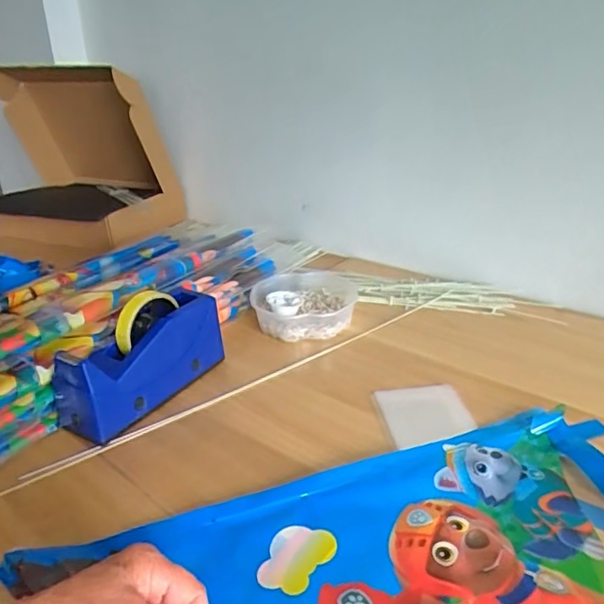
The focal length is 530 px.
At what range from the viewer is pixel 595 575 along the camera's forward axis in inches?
15.86

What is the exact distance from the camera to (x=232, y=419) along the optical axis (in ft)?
1.968

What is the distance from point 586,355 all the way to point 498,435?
0.242m

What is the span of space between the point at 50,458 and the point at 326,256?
25.01 inches

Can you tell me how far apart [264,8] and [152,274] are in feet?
1.241

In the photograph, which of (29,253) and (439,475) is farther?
(29,253)

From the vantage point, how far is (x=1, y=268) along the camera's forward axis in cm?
96.5

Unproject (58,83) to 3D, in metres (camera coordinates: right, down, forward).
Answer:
(-0.617, -0.555, 1.344)

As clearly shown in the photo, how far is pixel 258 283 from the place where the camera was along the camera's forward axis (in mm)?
840

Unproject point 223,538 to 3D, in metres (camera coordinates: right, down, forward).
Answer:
(-0.066, 0.199, 0.446)

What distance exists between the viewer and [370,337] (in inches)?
29.78

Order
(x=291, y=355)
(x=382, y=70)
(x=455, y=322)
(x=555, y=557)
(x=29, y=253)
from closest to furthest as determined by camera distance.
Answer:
(x=555, y=557) < (x=291, y=355) < (x=455, y=322) < (x=382, y=70) < (x=29, y=253)

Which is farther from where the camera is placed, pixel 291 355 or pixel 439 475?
pixel 291 355

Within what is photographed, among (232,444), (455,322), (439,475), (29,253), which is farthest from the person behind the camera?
(29,253)

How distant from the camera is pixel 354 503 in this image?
0.473 m

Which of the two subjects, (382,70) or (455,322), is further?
(382,70)

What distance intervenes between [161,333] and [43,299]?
0.824 feet

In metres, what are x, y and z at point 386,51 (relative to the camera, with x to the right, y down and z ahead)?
(0.133, -0.392, 0.831)

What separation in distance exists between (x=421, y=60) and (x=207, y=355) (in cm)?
62.1

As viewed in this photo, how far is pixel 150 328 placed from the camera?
60.1 centimetres

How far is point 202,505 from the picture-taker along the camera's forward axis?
47.4 centimetres

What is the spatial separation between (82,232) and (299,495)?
924mm

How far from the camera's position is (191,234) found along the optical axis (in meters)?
0.928
